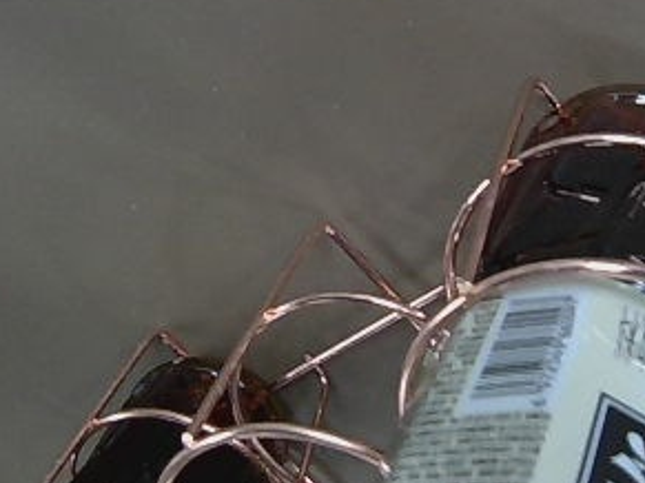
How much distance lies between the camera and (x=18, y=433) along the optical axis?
426 mm

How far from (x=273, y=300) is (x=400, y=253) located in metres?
0.05

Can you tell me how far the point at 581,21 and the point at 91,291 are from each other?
0.653ft

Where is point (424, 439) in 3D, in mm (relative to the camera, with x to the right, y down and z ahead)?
(19, 37, 192)

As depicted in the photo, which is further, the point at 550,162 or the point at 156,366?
the point at 156,366

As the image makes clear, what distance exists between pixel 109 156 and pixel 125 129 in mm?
13

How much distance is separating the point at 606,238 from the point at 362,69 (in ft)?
0.36

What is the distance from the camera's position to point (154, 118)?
33.7 cm

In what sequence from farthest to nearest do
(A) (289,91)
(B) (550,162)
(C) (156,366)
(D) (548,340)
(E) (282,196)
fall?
1. (C) (156,366)
2. (E) (282,196)
3. (A) (289,91)
4. (B) (550,162)
5. (D) (548,340)

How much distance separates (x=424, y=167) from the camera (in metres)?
0.33

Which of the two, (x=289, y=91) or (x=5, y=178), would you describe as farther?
(x=5, y=178)

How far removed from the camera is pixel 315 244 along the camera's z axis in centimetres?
35.3

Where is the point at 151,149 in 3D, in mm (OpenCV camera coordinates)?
(-57, -31, 343)

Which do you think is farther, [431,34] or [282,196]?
[282,196]

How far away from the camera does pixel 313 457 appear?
0.40 m

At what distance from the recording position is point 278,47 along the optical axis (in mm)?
316

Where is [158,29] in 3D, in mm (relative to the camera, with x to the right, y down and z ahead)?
(-51, -66, 320)

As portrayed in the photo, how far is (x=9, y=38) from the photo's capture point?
33.0cm

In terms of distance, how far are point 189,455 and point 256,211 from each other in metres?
0.08

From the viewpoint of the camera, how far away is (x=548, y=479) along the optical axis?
0.569ft

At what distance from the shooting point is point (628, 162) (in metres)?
0.25

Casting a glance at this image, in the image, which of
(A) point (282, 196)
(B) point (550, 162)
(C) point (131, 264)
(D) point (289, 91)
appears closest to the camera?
(B) point (550, 162)

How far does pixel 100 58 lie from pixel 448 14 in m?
0.11
